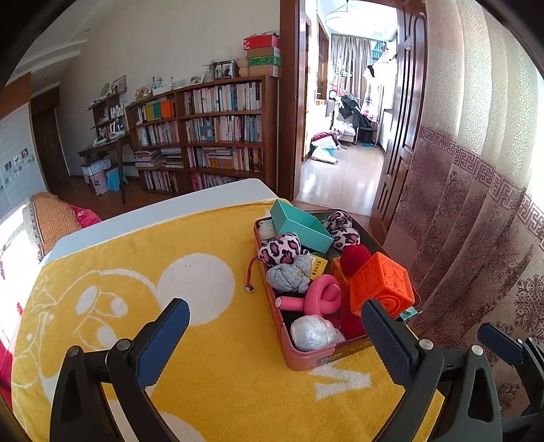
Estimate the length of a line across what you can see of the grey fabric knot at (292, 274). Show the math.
Actual span ≈ 5.1 cm
Opposite edges: (266, 274), (311, 274)
Span in pixels = 311 − 266 = 45 px
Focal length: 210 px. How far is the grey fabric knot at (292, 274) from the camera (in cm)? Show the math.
Distance from the camera = focal length × actual span / span in pixels = 210 × 5.1 / 45 = 23.8 cm
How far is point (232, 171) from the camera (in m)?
1.654
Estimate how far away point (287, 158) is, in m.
1.629
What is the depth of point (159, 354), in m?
0.070
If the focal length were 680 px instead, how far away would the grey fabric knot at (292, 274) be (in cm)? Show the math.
Distance from the camera = focal length × actual span / span in pixels = 680 × 5.1 / 45 = 77.1 cm
